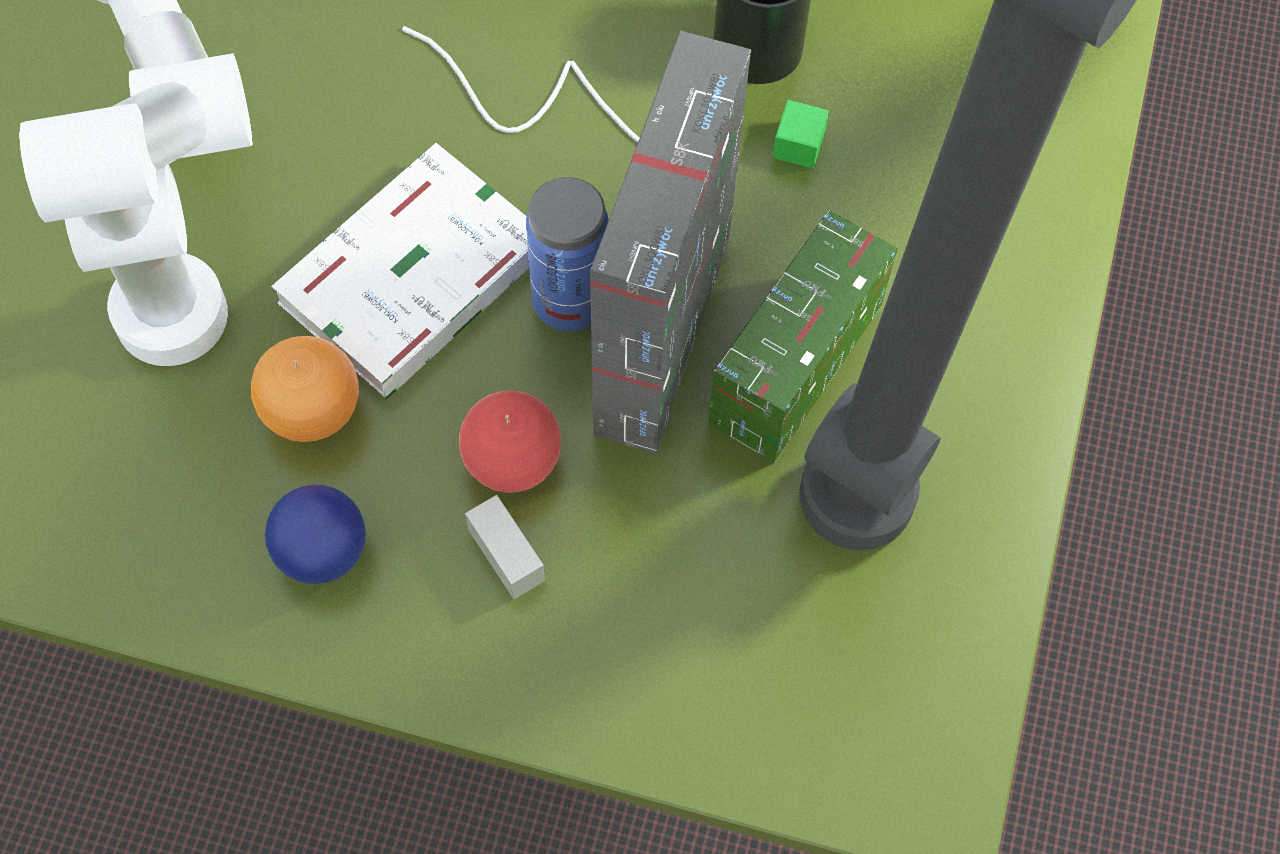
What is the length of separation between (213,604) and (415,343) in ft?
0.838

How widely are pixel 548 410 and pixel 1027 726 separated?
0.942 meters

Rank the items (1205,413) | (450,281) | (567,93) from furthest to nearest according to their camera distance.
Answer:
(1205,413)
(567,93)
(450,281)

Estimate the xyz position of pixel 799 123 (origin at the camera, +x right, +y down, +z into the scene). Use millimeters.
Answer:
(134, -254, 1531)

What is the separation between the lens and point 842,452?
4.317 ft

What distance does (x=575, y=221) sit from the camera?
136.1 cm

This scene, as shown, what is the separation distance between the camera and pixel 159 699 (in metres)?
2.099

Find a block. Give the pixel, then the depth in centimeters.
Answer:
[505,547], 137.0 centimeters

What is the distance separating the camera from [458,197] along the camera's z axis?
4.930ft

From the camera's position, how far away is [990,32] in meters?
0.946

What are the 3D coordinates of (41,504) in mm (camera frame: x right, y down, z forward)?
(-464, 60, 1416)

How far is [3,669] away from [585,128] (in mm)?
1028

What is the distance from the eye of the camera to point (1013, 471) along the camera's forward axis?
1440 millimetres

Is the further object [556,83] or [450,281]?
[556,83]

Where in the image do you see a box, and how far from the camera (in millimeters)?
(800, 335), 1379 millimeters

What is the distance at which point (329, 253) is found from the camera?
1479mm

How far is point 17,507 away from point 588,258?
483 mm

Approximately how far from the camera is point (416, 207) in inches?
58.99
